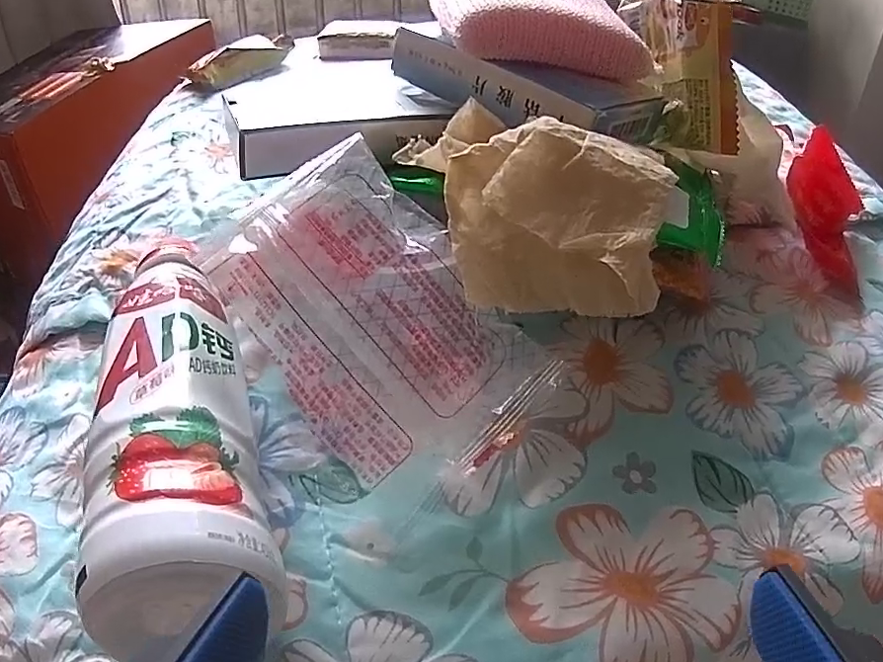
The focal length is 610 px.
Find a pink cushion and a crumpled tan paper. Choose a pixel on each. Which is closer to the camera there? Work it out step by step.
Pink cushion: at (536, 28), depth ≈ 24.0 cm
Crumpled tan paper: at (556, 214), depth ≈ 19.9 cm
Compare the depths: 19.9 < 24.0
Closer to the camera: crumpled tan paper
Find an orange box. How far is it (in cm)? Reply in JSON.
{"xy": [53, 117], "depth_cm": 64.2}
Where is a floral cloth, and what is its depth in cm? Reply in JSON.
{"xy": [606, 491], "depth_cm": 22.7}
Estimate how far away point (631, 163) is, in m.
0.206
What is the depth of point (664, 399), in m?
0.258
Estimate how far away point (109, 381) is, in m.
0.173
